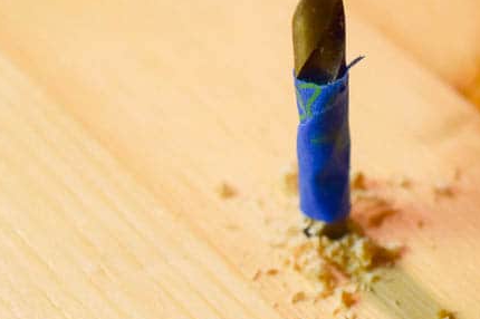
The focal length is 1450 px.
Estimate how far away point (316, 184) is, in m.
0.229
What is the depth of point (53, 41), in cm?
26.7
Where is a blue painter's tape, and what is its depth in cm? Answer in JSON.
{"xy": [324, 147], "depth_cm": 22.1}
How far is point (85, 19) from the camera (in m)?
0.271
